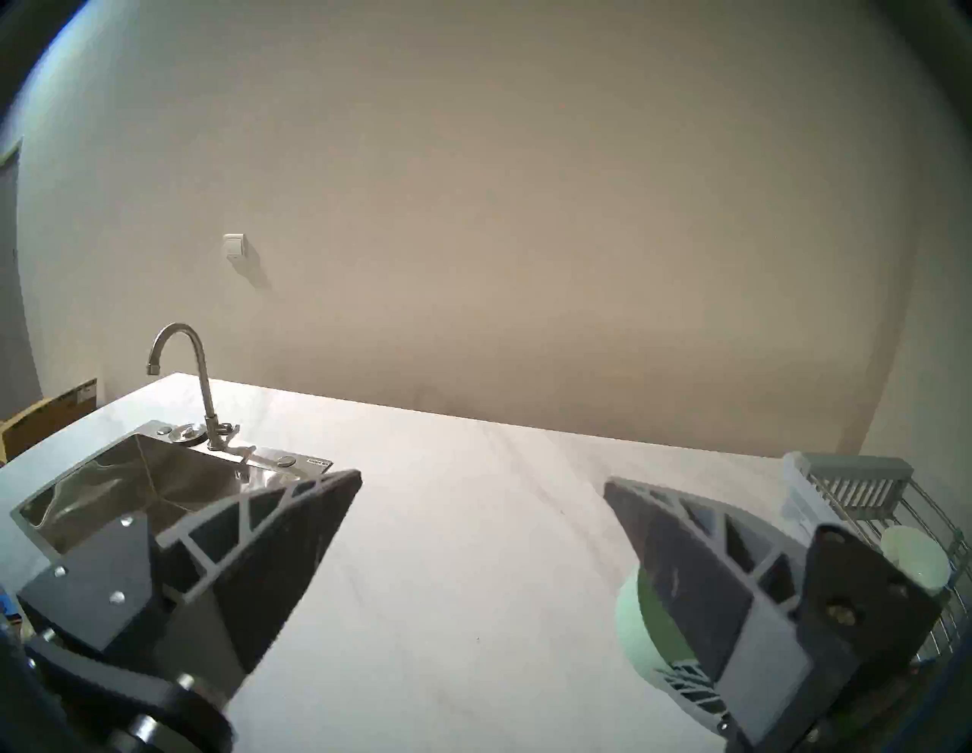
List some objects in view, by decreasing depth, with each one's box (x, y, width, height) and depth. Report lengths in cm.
- white wall switch: [222, 233, 25, 29], 113.4 cm
- metal faucet: [146, 323, 88, 128], 71.9 cm

